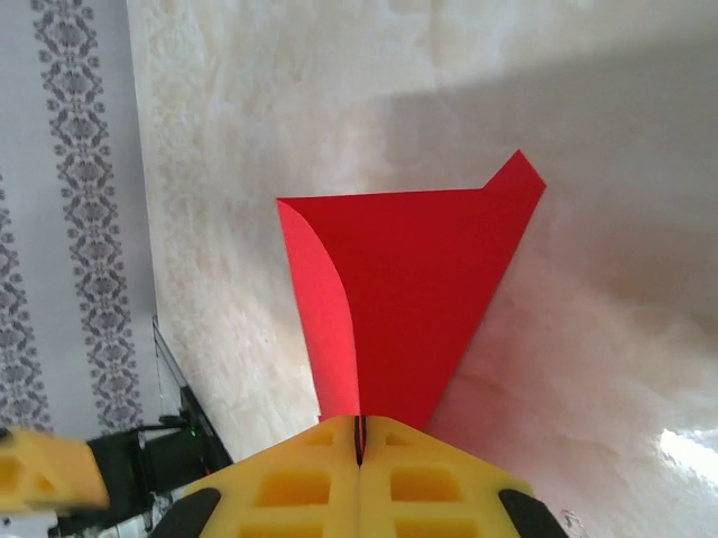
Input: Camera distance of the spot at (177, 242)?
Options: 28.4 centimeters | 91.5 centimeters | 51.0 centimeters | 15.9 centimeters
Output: 51.0 centimeters
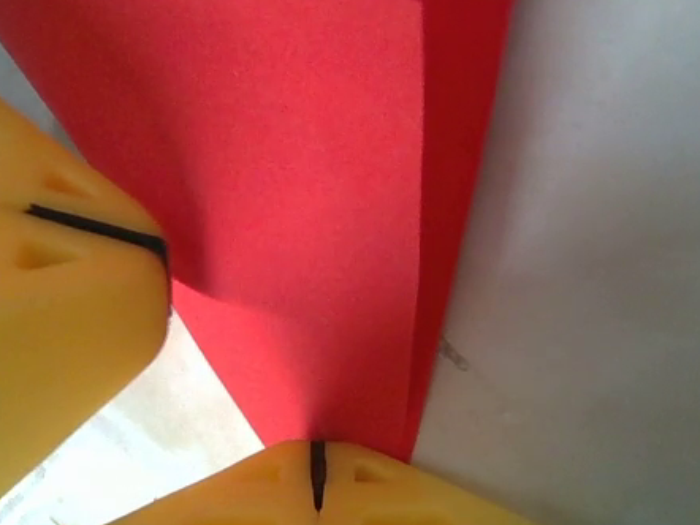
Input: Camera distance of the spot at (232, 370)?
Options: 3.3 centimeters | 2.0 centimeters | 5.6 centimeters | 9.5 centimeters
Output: 9.5 centimeters
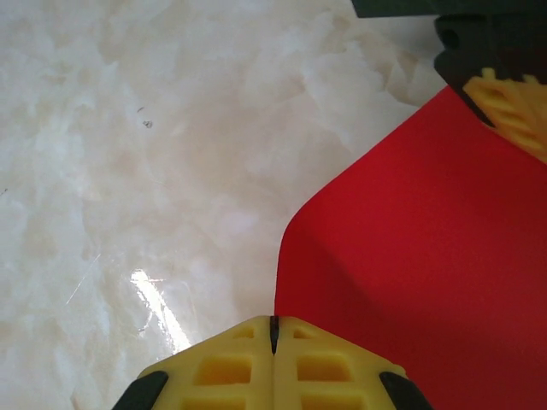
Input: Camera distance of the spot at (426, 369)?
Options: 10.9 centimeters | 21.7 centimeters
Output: 10.9 centimeters
